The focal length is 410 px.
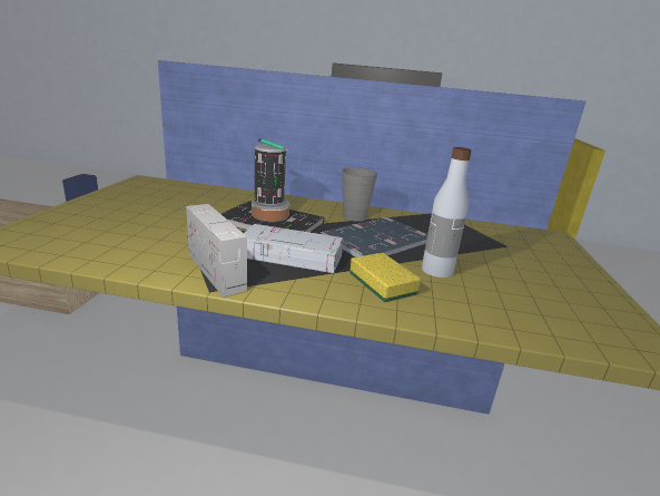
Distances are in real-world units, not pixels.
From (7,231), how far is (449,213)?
827 millimetres

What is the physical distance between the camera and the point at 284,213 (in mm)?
907

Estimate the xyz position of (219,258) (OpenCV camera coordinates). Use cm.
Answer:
(-16.5, 1.5, 61.7)

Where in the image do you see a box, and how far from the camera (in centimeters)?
(294, 248), 73.5 centimeters

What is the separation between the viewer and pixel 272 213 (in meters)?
0.89

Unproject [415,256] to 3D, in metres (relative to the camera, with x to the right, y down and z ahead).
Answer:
(0.174, 0.018, 0.834)

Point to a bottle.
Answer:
[447,219]

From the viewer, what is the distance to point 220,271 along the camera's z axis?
62.3cm

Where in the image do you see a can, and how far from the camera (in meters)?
(271, 212), 0.889 meters

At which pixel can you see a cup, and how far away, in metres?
[357,192], 0.958 metres

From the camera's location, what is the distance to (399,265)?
2.363 feet

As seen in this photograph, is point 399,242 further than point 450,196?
Yes

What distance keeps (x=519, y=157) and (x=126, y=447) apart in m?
1.46

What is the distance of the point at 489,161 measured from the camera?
1.18 meters

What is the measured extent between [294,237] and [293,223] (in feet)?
0.46

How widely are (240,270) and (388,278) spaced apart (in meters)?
0.24

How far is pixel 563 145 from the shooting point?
44.50 inches

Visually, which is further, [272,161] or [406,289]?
[272,161]

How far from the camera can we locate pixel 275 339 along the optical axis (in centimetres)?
156.9

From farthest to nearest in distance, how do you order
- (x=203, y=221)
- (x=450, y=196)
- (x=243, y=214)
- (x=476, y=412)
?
(x=476, y=412)
(x=243, y=214)
(x=450, y=196)
(x=203, y=221)

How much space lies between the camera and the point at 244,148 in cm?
129.7
